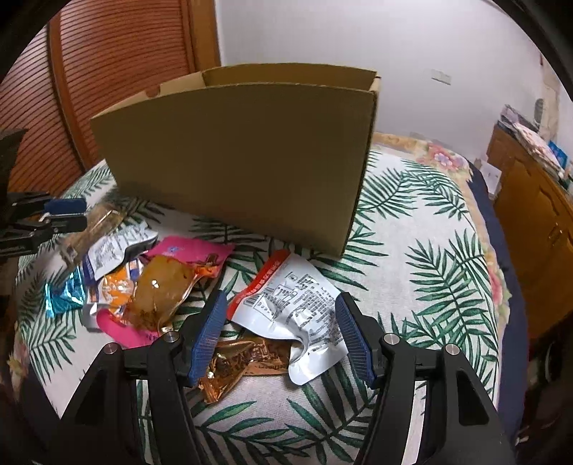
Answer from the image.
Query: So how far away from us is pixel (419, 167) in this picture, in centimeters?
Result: About 26.6 cm.
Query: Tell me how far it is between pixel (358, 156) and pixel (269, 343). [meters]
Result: About 0.113 m.
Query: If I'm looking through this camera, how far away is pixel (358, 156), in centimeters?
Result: About 10.2 cm.
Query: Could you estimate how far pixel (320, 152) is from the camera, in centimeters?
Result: About 10.9 cm.
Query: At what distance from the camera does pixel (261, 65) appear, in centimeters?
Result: About 27.0 cm.
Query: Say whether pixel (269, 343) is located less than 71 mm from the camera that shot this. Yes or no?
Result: No.
